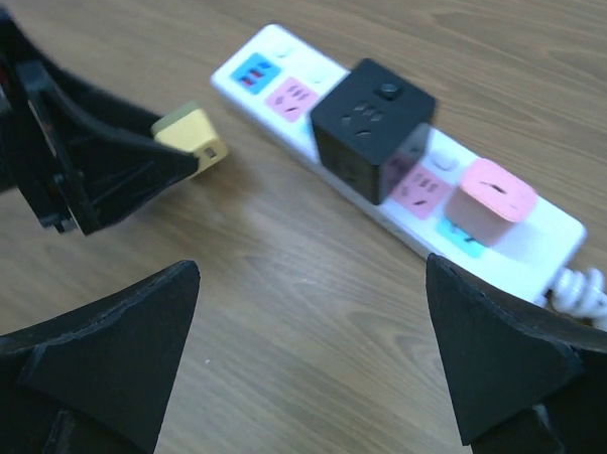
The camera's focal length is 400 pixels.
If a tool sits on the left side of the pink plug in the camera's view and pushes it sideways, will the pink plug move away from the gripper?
yes
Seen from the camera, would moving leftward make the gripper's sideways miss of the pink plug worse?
yes
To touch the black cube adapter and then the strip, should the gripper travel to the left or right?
right
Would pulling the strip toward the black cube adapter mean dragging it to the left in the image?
yes
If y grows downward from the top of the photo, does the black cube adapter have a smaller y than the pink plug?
yes
